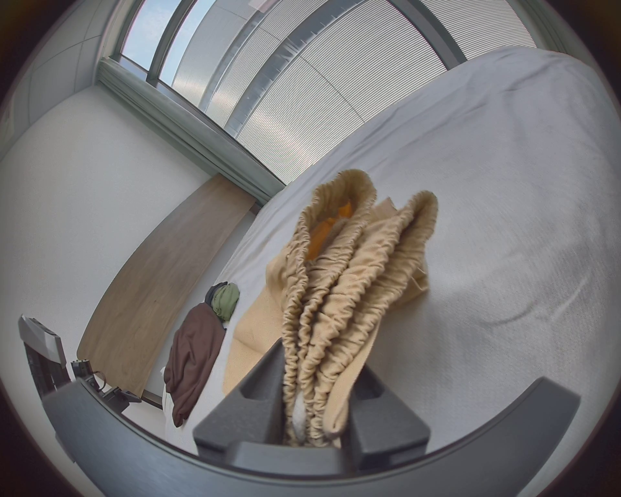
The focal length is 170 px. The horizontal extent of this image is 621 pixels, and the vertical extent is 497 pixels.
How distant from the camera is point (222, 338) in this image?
0.337 metres

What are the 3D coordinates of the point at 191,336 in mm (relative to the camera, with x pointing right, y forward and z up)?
(-324, 368, -239)

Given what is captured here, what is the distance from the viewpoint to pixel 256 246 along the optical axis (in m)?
0.602

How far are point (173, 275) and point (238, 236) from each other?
50.3 centimetres

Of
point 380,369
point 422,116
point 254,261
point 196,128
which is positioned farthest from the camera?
point 196,128

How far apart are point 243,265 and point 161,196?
91.1cm

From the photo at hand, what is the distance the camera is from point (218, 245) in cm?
98.7

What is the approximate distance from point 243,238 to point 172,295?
52.5 cm

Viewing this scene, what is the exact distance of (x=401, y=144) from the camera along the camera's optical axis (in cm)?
27.3

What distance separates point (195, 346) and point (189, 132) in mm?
1329

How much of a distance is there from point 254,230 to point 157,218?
67.9cm

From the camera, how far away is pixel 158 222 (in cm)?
82.3

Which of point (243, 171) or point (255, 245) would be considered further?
point (243, 171)

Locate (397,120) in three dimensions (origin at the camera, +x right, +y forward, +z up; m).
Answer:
(0.258, 0.382, 0.374)

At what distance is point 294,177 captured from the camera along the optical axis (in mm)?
1211

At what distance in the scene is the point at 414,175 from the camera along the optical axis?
0.192 m

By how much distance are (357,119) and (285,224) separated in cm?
83.9

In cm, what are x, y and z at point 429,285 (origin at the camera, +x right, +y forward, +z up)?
(8.8, 10.6, -2.7)

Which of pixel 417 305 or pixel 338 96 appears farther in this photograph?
pixel 338 96

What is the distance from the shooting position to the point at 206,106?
0.918 meters

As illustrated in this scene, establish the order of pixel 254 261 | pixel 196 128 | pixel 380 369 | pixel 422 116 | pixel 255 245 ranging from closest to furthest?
pixel 380 369 → pixel 422 116 → pixel 254 261 → pixel 255 245 → pixel 196 128

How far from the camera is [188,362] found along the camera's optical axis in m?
0.313

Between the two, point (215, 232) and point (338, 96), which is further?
point (215, 232)
